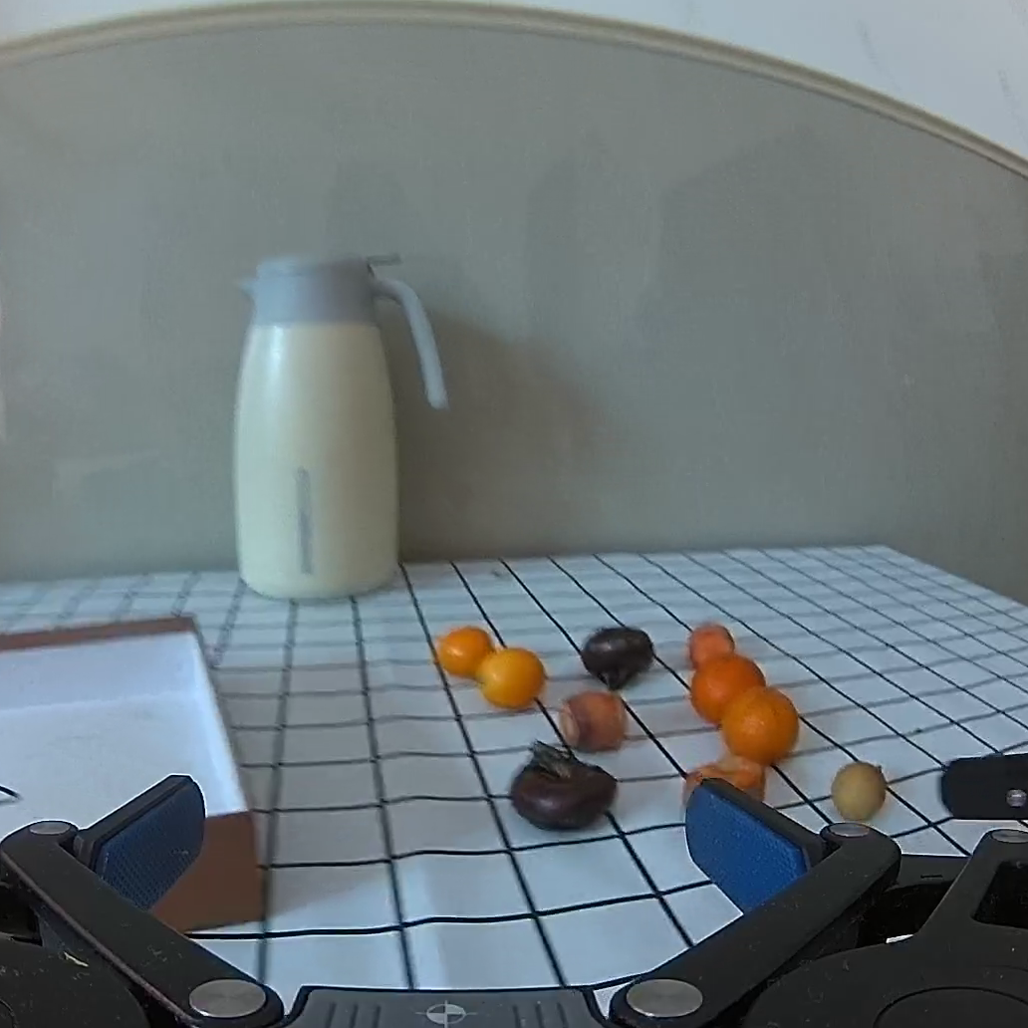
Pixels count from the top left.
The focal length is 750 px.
Query: In a NumPy image array indexed as img[row, col] with row 0 at the top, is the row index of the tangerine at <460, 651> smaller than that of the cream thermos jug?
[1] no
[2] yes
Result: [1] no
Query: From the camera's view, is it untrue that the tangerine at <460, 651> is not to the right of the orange at <759, 727>?
[1] yes
[2] no
Result: [2] no
Query: If the gripper is at the image centre, which way, right or left, must it move in the image to get away from the cream thermos jug?
[1] left
[2] right
Result: [2] right
Query: If the camera fired its flash, would the cream thermos jug catch more of that light than the orange at <759, 727>?
[1] yes
[2] no
Result: [2] no
Query: If this scene were split into depth-ordered layers for compositing, would the layer for the dark wrinkled fruit at <555, 790> sit above the layer for the cream thermos jug?
[1] yes
[2] no
Result: [1] yes
Query: If you nudge a selection box from the dark wrinkled fruit at <555, 790> to the cream thermos jug on this image using arrow keys, do you press left or right?
[1] left
[2] right
Result: [1] left
